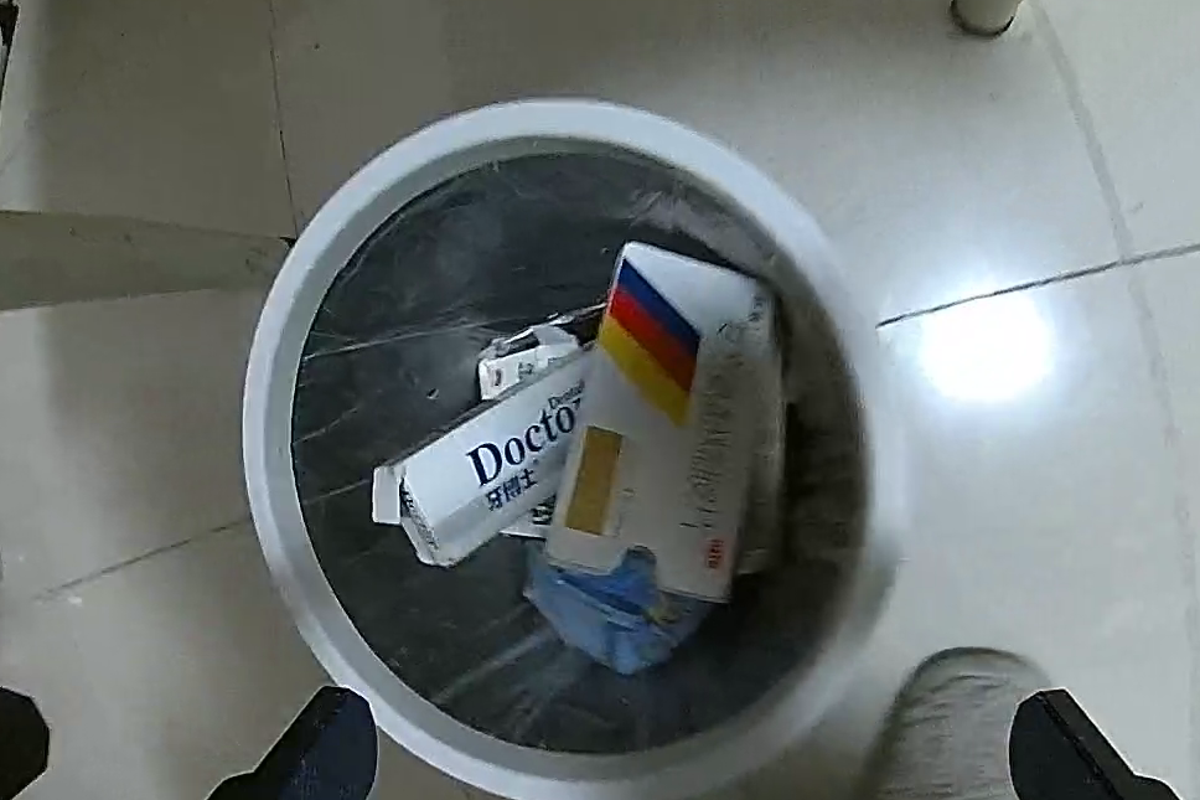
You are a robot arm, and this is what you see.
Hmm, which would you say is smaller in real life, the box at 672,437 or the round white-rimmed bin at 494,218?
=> the box
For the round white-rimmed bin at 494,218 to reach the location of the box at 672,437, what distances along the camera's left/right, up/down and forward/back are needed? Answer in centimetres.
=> right 7 cm, down 8 cm, forward 1 cm
